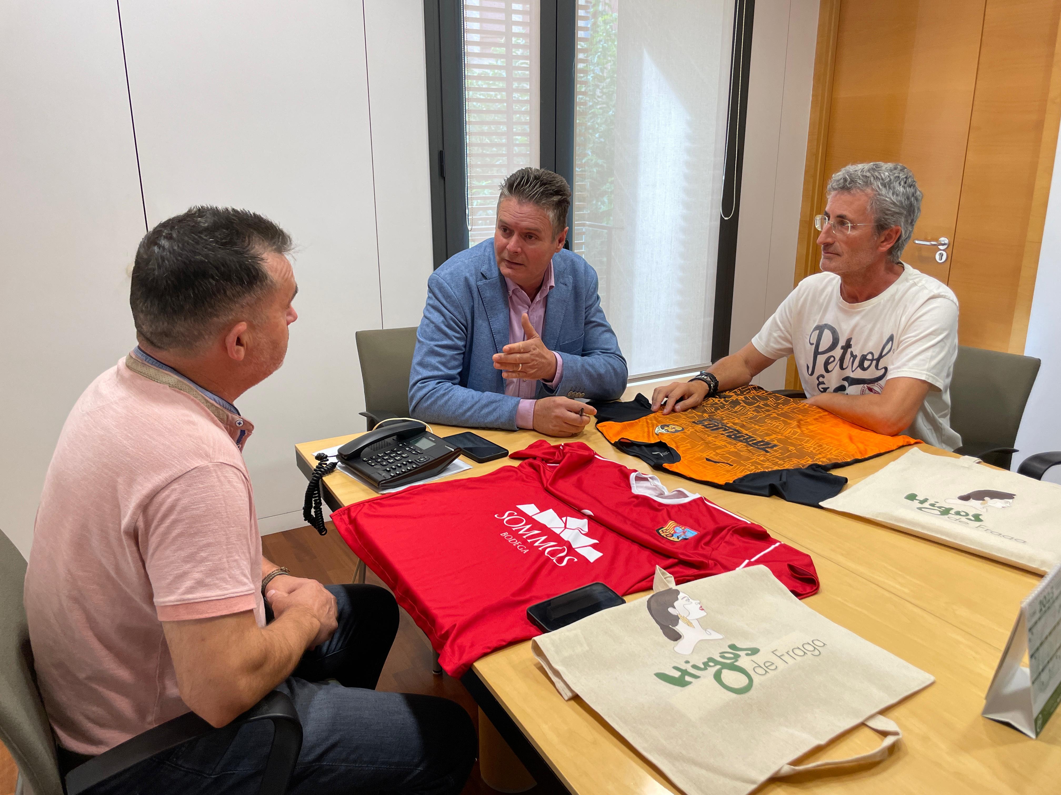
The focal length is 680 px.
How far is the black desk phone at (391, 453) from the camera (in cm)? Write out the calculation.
Opposite edges: (337, 458), (461, 451)
Actual size parallel to the image plane ≈ 30.0 cm
Apparent size = sqrt((461 - 337)^2 + (458 - 451)^2) = 124 px
Distance from the camera = focal length * actual size / apparent size = 680 * 30.0 / 124 = 164.5 cm
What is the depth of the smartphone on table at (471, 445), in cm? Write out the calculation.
Opposite edges: (443, 438), (508, 453)
Actual size parallel to the image plane ≈ 17.0 cm
Apparent size = sqrt((508 - 443)^2 + (453 - 438)^2) = 67 px
Distance from the camera = focal length * actual size / apparent size = 680 * 17.0 / 67 = 172.5 cm
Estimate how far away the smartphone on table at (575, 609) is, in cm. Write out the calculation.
Opposite edges: (532, 622), (615, 591)
Actual size parallel to the image plane ≈ 13.8 cm
Apparent size = sqrt((615 - 532)^2 + (622 - 591)^2) = 89 px
Distance from the camera = focal length * actual size / apparent size = 680 * 13.8 / 89 = 105.4 cm
